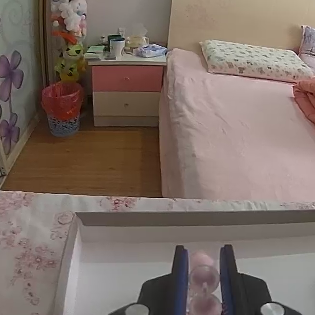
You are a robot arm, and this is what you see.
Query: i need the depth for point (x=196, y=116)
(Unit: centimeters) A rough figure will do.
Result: 113 cm
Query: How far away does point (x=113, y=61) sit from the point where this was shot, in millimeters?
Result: 1668 mm
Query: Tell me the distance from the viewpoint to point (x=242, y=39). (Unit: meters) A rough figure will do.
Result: 1.85 m
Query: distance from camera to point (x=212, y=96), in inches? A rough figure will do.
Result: 51 in
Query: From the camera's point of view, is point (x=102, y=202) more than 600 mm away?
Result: No
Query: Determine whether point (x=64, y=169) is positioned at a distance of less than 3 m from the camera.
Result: Yes
